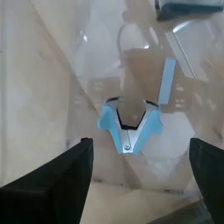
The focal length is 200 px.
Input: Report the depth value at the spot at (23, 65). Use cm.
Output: 19.3
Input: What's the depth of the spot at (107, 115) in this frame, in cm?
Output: 16.7
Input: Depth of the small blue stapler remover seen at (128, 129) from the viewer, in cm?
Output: 17.5
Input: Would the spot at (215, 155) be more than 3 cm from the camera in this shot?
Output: Yes.
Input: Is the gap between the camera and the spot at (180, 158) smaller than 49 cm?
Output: Yes.
